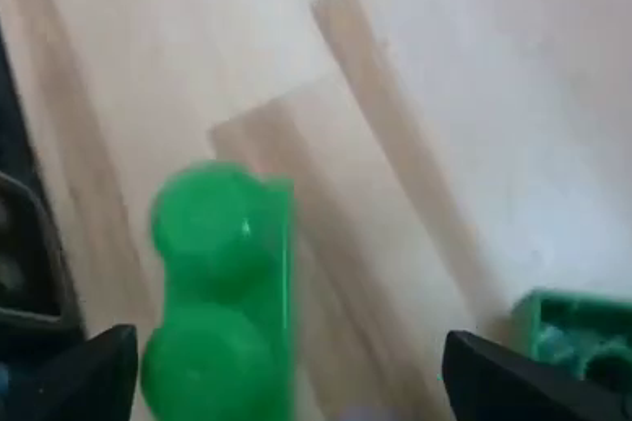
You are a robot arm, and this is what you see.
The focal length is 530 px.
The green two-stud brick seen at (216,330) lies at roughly 4.3 in from the camera.
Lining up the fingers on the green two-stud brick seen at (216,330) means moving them 0.6 in left and 0.1 in up.
